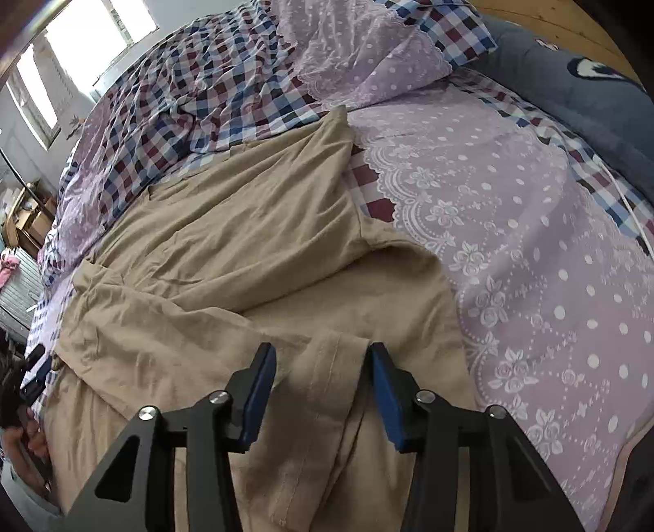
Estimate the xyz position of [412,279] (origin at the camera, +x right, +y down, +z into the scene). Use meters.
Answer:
(0.051, -0.003, 0.136)

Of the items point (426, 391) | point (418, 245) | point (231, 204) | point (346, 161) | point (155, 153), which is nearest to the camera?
point (426, 391)

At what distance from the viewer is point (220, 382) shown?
0.13 meters

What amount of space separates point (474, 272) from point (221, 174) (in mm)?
303

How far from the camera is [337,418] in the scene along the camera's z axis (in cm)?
10.4

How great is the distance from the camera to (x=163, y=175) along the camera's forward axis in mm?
394

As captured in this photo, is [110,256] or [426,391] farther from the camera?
[110,256]

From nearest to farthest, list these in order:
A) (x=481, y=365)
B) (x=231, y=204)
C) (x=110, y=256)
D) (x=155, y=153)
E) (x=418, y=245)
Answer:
(x=481, y=365) < (x=418, y=245) < (x=231, y=204) < (x=110, y=256) < (x=155, y=153)

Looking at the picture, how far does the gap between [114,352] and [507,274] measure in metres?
0.30

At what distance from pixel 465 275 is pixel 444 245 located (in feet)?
0.09

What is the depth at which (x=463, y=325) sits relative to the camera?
4.54 inches

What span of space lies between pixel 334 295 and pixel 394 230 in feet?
0.18

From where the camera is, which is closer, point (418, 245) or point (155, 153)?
point (418, 245)

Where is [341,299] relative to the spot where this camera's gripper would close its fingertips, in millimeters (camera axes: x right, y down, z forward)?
(9, -28, 16)

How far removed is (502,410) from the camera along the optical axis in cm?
6.2

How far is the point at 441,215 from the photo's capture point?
161mm

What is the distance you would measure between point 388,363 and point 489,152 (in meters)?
0.23

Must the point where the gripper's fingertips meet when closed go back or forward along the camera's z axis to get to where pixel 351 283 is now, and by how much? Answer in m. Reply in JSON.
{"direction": "forward", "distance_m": 0.021}

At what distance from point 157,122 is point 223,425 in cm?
59.5

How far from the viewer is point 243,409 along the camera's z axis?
0.234 feet

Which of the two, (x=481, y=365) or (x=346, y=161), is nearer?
(x=481, y=365)

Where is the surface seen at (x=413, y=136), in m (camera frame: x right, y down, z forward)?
(0.095, -0.155, 0.219)

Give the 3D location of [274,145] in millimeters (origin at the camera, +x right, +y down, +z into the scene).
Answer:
(-60, -172, 274)

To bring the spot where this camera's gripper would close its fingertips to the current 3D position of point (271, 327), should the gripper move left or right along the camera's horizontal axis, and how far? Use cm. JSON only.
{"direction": "left", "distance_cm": 3.1}

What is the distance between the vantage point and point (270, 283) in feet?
0.52

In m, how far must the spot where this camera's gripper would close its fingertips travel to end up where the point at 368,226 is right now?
0.08

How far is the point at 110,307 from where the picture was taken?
187 millimetres
